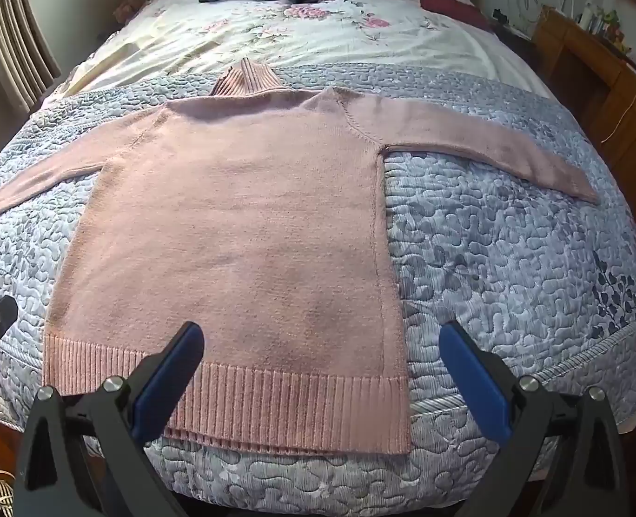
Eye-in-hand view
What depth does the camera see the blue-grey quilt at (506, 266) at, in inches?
Approximately 11.7 inches.
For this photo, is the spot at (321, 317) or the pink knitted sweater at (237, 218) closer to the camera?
That would be the spot at (321, 317).
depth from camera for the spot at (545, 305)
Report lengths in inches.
I'd estimate 10.5 inches.
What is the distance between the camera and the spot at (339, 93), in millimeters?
I'd say 453 millimeters.
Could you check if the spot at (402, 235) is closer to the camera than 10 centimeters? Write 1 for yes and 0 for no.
0
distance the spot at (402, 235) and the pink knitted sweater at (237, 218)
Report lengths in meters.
0.194 meters
